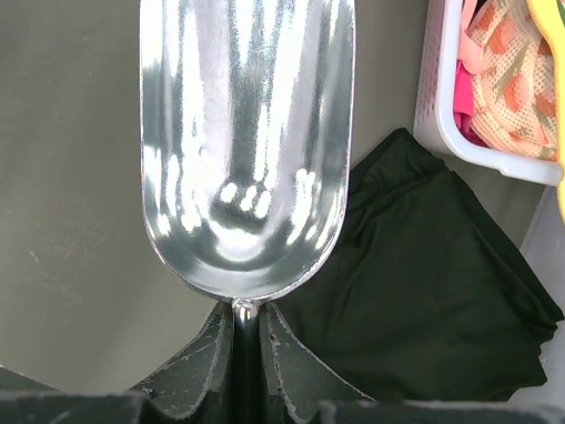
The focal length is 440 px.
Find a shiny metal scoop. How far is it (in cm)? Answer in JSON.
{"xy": [246, 63], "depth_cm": 13.0}
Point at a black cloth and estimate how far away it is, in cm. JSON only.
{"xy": [424, 305], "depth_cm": 38.9}
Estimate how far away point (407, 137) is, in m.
0.411
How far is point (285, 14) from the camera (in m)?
0.128
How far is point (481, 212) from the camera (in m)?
0.405
